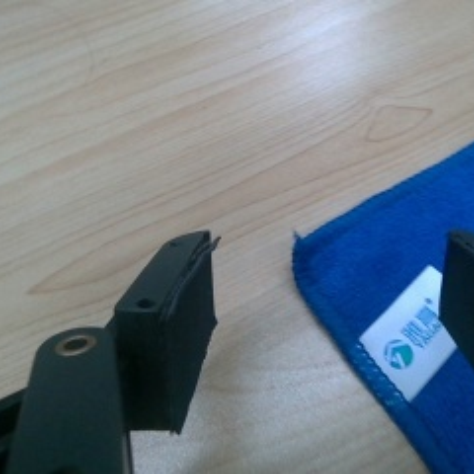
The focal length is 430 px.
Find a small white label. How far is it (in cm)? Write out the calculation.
Pixel: (409, 332)
Endpoints: (391, 305), (448, 360)
Span in pixels = √((448 - 391)² + (360 - 305)²) = 79 px
Physical span ≈ 2.2 cm
Distance = focal length · physical span / span in pixels = 430 · 2.2 / 79 = 12.0 cm
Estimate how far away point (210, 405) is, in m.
0.115
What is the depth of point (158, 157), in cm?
15.8
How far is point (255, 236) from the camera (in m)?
0.141
